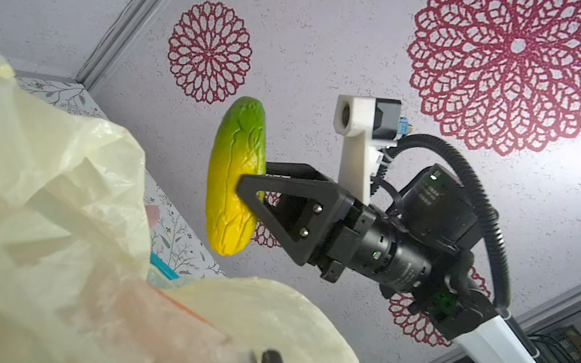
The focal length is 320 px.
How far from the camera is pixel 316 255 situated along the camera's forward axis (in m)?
0.261

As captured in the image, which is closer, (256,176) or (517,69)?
(256,176)

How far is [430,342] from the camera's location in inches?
29.78

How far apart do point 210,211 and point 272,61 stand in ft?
1.733

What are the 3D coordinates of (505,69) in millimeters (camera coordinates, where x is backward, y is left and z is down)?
(-642, -406, -199)

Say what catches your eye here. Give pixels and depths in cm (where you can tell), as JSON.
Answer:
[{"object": "bag", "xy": [0, 181]}, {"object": "green-yellow fruit", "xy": [236, 142], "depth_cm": 24.9}]

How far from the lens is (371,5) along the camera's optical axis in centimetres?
65.9

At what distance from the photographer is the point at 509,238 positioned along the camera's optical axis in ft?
2.276

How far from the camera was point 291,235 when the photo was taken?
10.10 inches

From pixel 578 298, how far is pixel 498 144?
0.327 meters

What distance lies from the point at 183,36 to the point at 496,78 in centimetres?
66.8

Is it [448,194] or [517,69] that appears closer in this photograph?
[448,194]

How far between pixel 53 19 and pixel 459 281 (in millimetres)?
779

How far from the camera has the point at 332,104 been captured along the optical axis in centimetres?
70.4

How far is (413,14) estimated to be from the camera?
65.0 centimetres

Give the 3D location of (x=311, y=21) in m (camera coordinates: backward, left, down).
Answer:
(-0.681, -0.040, -0.319)

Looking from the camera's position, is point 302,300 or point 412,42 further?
point 412,42

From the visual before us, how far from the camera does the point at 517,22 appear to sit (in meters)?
0.625
